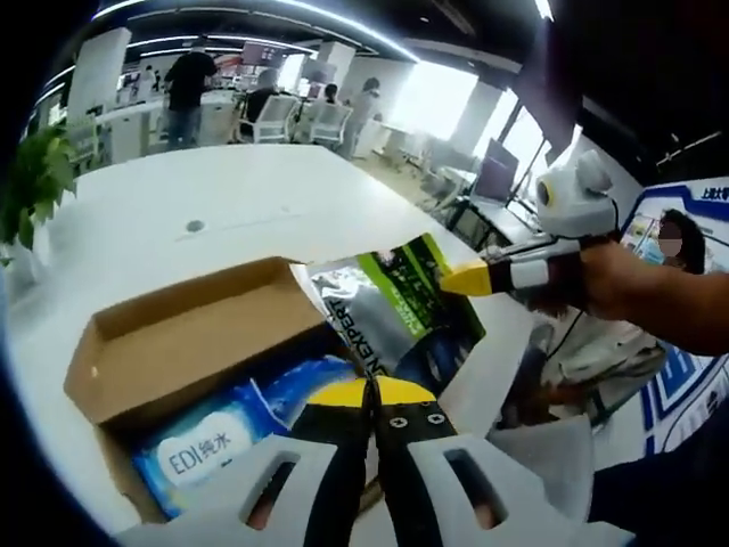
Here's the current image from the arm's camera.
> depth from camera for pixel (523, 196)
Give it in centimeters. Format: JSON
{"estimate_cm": 150}
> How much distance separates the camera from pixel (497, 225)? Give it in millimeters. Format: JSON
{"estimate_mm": 710}
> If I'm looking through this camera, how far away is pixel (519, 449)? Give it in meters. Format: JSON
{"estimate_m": 0.21}
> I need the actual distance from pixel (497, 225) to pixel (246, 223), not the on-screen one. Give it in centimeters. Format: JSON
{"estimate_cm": 72}
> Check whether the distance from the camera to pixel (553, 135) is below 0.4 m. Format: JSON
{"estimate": false}
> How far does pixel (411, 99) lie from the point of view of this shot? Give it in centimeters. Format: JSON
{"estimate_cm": 424}
